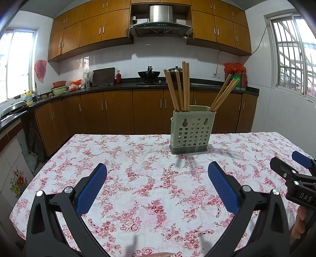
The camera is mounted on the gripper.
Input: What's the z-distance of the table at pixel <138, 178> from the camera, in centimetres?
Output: 28
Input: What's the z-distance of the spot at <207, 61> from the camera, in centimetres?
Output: 174
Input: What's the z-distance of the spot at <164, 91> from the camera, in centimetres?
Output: 141
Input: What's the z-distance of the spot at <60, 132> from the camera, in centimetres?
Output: 139
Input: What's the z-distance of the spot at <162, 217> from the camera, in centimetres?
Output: 18
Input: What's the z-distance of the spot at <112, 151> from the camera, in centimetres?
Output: 39
